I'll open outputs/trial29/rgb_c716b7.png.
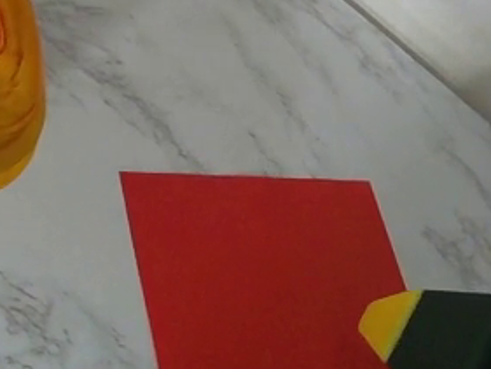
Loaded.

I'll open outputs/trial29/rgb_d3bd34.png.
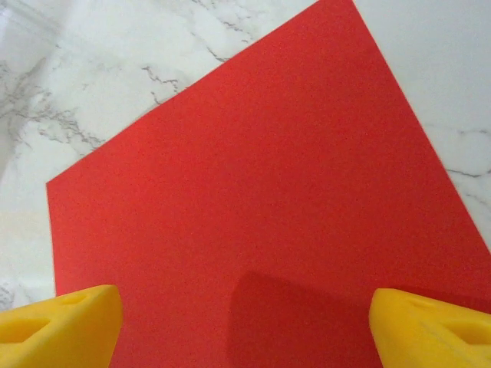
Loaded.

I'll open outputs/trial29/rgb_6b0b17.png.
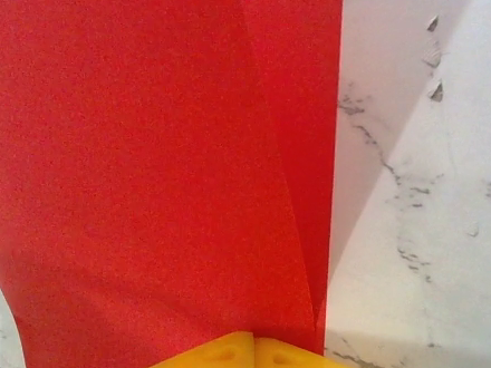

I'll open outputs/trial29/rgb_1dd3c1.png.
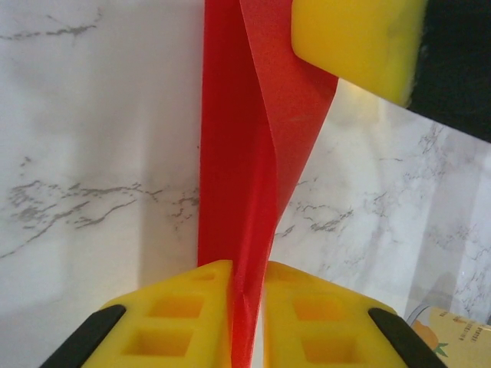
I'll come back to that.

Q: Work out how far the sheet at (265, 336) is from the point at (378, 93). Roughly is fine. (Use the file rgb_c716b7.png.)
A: About 9 in apart.
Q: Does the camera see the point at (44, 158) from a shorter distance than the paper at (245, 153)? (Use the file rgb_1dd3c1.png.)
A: Yes
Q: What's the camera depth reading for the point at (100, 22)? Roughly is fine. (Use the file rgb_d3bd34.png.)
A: That's 7 in.
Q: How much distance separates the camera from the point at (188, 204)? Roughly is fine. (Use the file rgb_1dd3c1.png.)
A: Depth: 3 in.
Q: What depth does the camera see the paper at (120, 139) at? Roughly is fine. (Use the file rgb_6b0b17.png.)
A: It's 4 in away.
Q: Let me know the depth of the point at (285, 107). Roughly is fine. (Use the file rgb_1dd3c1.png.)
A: 4 in, roughly.
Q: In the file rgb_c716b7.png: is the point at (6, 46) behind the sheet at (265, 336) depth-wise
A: No
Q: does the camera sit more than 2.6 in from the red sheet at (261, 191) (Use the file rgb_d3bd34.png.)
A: Yes
